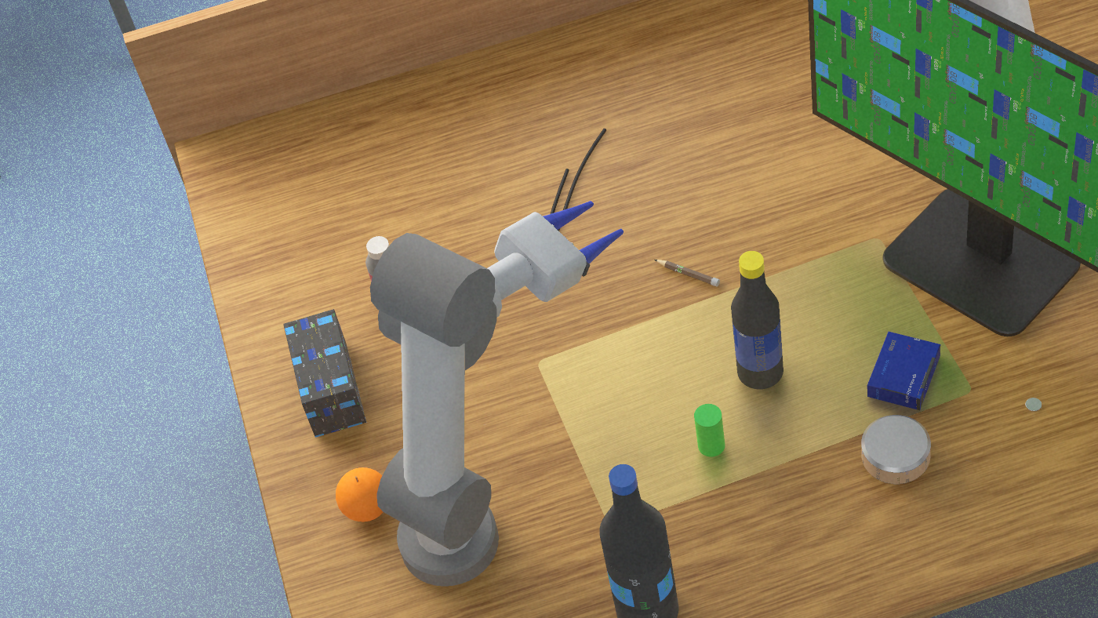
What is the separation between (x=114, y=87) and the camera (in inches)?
159.93

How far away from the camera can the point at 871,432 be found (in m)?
2.54

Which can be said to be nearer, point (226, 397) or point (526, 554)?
point (526, 554)

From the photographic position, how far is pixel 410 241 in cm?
225.0

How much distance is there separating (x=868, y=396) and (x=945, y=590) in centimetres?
29.3

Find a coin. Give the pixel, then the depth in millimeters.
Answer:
(1033, 404), 2569 millimeters

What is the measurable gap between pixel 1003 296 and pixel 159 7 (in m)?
2.15

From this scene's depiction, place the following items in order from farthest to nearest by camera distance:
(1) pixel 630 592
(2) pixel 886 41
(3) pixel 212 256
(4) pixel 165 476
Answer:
1. (4) pixel 165 476
2. (3) pixel 212 256
3. (2) pixel 886 41
4. (1) pixel 630 592

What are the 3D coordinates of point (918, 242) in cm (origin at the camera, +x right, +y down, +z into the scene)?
(49.6, -8.9, 273.6)

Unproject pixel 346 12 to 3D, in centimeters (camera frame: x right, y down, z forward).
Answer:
(-29.3, -42.8, 294.8)

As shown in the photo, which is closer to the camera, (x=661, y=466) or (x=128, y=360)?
(x=661, y=466)

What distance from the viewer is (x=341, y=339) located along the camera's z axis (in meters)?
2.68

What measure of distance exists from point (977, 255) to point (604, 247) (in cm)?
53.8

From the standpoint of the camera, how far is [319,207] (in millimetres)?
2928

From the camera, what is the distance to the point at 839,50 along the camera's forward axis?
261.4 centimetres

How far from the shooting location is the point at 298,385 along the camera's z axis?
2.64 meters

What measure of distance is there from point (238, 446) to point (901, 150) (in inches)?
53.79

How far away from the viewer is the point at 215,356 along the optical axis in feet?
11.87

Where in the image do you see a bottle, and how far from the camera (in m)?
(756, 326), 2.530 m
